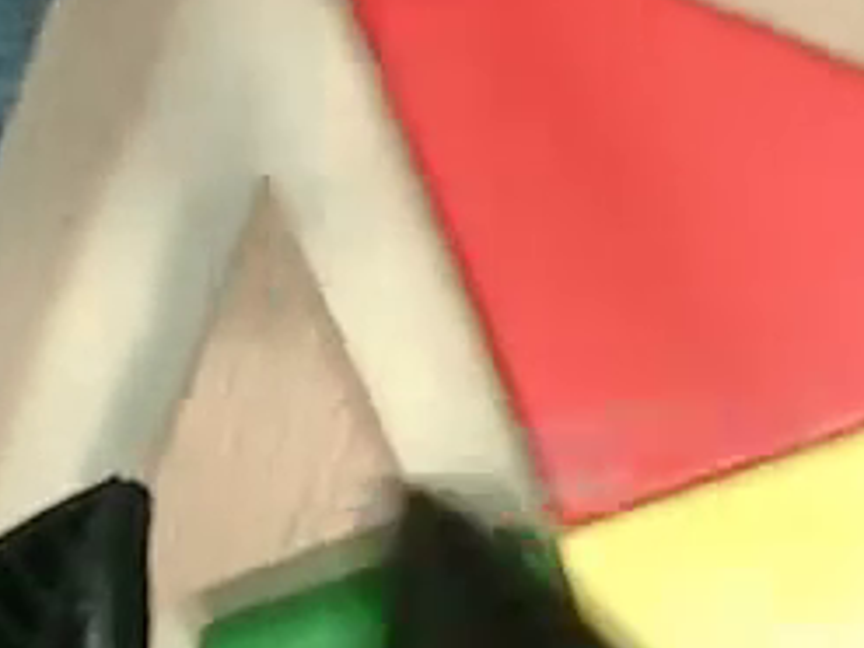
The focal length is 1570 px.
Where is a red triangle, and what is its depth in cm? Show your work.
Location: (739, 250)
Opposite edges: (602, 513), (797, 44)
Size in pixels = sqrt((797 - 602)^2 + (513 - 44)^2) = 508 px
Actual size: about 4.7 cm
Depth = focal length * actual size / size in pixels = 1570 * 4.7 / 508 = 14.5 cm
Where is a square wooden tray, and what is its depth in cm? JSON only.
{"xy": [201, 106], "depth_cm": 15.1}
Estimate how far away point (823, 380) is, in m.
0.145
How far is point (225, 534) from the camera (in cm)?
15.9
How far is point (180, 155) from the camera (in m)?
0.153
